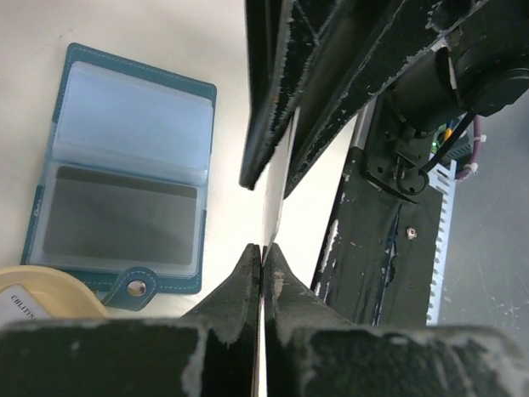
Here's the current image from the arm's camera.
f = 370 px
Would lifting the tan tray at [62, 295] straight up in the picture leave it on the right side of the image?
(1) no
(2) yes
1
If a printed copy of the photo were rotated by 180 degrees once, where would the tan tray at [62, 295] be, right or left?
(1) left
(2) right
2
